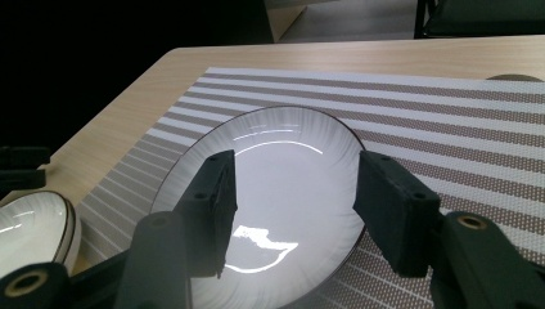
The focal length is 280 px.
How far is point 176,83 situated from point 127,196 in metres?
0.219

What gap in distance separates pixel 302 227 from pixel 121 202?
8.40 inches

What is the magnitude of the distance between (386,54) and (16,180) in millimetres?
448

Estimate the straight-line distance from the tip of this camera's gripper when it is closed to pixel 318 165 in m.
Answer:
0.128

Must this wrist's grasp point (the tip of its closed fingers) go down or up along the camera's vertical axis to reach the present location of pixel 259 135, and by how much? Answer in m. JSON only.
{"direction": "up", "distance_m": 0.024}

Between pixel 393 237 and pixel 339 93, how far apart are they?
0.812 feet

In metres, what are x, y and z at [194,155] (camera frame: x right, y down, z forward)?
(-0.075, 0.001, 0.271)

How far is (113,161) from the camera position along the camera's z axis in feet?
1.205

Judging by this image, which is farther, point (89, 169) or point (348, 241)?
point (89, 169)

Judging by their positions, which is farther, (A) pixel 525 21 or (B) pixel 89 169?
(A) pixel 525 21

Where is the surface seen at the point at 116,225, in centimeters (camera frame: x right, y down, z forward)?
(-15.9, 7.4, 28.5)

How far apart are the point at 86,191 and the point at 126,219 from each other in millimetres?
101

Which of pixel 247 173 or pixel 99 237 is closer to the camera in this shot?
pixel 247 173

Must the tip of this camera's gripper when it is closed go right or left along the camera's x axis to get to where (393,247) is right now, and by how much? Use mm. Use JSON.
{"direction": "right", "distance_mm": 23}

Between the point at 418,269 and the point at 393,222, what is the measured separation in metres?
0.013

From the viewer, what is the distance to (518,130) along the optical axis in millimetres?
206

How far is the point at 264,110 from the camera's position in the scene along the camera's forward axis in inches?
10.72

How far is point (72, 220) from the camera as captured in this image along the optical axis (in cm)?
25.6

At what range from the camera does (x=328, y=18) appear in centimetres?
184.8

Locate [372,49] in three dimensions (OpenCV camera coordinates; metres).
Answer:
(0.120, -0.125, 0.334)

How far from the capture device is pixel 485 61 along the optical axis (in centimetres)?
26.2

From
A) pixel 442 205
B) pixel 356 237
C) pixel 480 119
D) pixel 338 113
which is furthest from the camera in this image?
pixel 338 113

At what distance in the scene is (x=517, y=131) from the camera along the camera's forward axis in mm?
205

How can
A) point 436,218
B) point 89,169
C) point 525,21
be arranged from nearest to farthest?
point 436,218 → point 89,169 → point 525,21

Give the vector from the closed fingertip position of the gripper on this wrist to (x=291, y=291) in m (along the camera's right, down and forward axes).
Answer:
(0.003, 0.078, 0.059)

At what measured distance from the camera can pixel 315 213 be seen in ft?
0.692

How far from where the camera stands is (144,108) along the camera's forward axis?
0.434 meters
